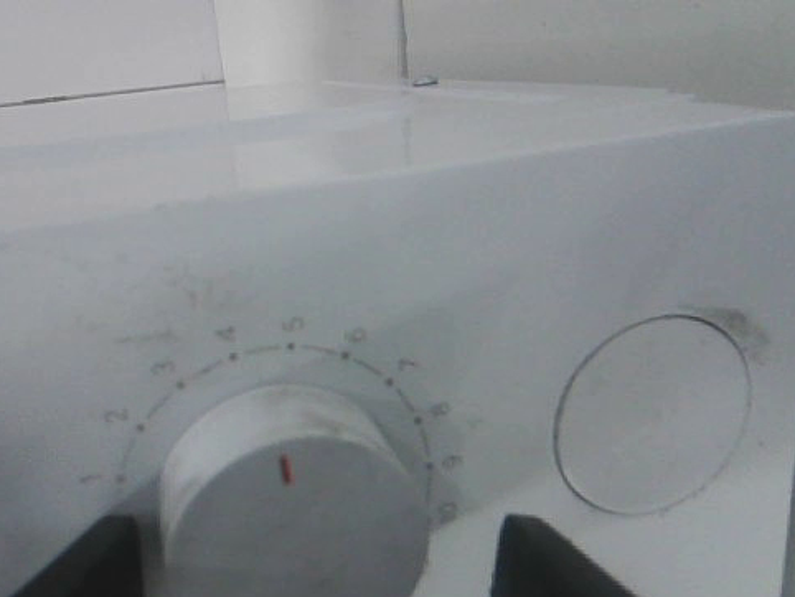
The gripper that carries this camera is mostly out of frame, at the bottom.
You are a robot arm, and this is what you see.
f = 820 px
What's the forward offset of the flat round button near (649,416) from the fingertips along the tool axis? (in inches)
0.8in
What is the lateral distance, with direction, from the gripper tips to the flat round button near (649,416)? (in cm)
5.6cm right
